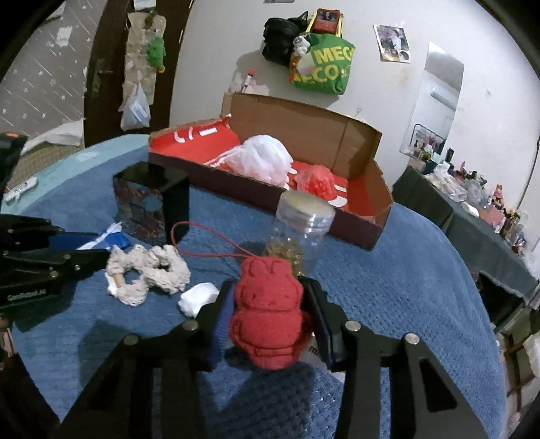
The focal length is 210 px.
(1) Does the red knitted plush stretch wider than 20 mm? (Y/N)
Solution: Y
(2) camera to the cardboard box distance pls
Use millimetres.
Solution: 222 mm
